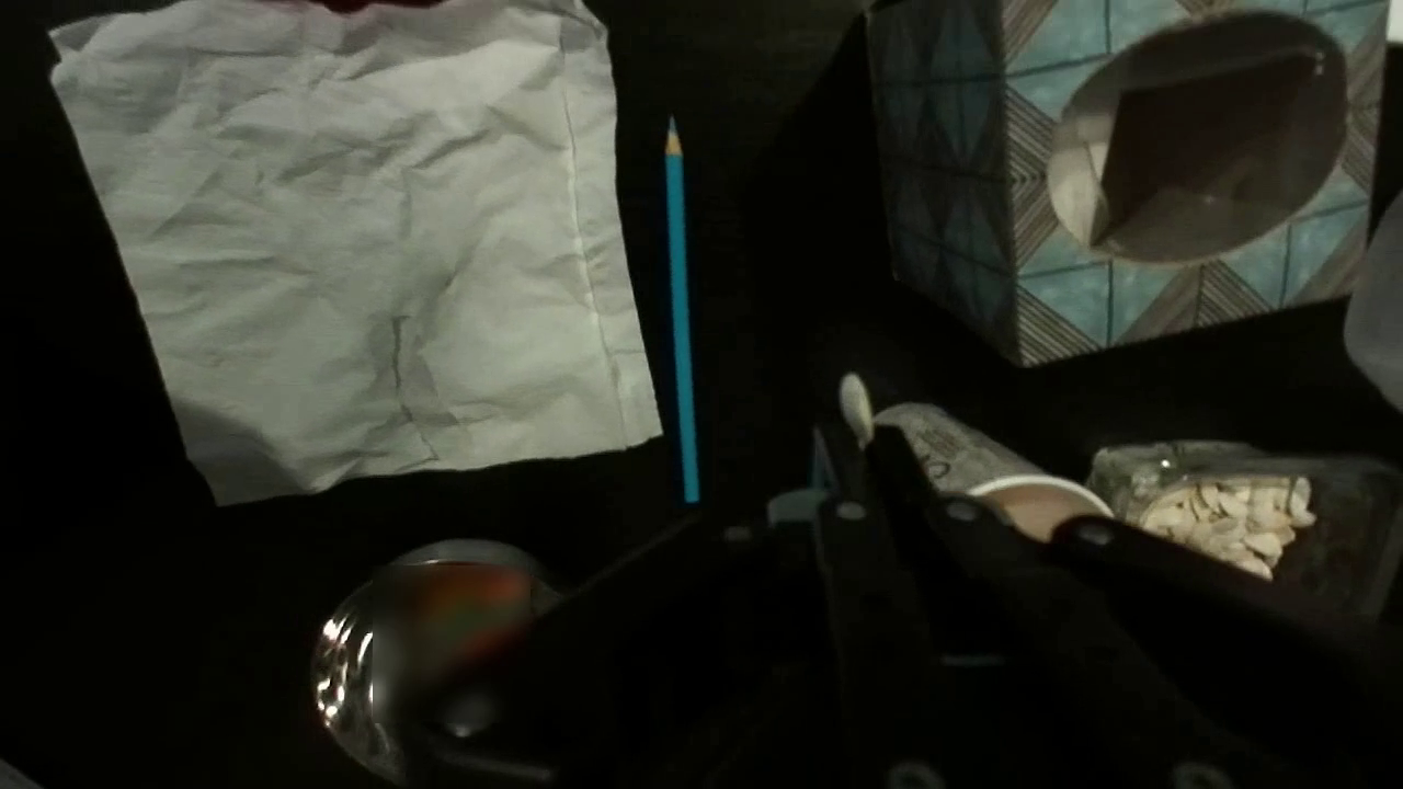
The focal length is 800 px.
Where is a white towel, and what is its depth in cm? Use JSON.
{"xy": [350, 253], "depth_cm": 33.3}
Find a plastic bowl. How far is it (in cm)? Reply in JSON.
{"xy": [1353, 515], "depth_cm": 37.8}
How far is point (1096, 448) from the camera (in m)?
0.410
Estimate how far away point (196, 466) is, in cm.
35.8
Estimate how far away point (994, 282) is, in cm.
24.9
